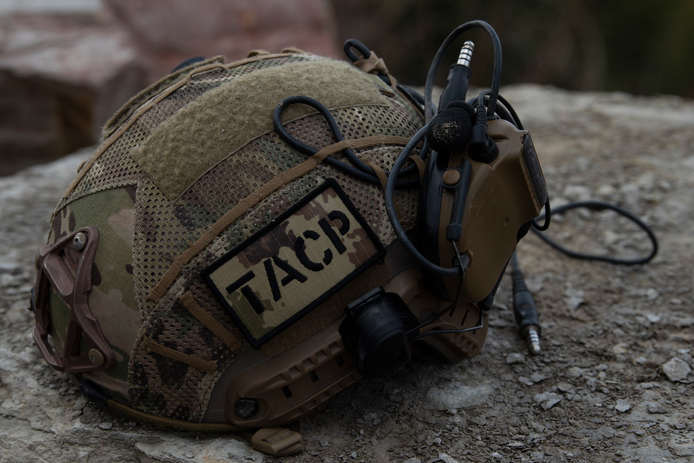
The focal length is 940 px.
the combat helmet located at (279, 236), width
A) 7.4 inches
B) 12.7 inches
A)
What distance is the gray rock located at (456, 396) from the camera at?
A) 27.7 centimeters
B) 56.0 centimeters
B)
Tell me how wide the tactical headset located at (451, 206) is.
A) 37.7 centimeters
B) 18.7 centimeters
B)
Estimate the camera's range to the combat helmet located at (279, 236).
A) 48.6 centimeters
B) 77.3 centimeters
A)
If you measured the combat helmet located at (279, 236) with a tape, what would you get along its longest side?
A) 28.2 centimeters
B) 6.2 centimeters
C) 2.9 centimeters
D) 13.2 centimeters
A)
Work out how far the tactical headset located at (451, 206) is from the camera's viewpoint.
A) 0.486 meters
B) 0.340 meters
A)
